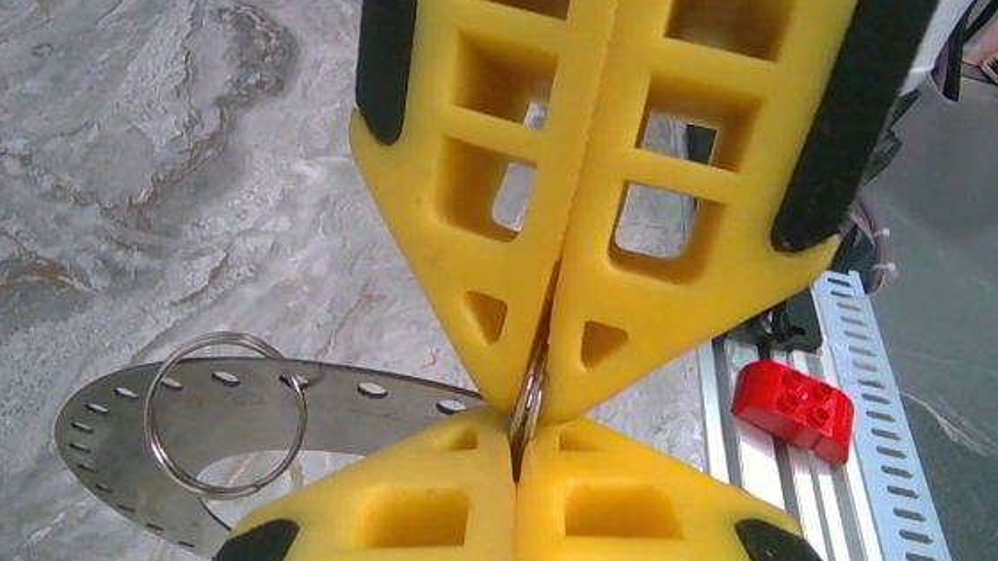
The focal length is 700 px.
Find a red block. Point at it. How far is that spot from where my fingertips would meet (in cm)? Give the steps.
Where the fingertips would meet: at (513, 450), depth ≈ 9.3 cm
Red block: at (785, 401), depth ≈ 36.9 cm
Forward = object depth − fingertip depth = 36.9 − 9.3 = 27.6 cm
Right of the fingertips ≈ 14.8 cm
Down from the fingertips ≈ 7.8 cm
Total distance = √(forward² + right² + down²) = √(27.6² + 14.8² + 7.8²) = 32.3 cm
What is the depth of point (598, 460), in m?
0.075
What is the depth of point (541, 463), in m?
0.073
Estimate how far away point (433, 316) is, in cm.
37.9
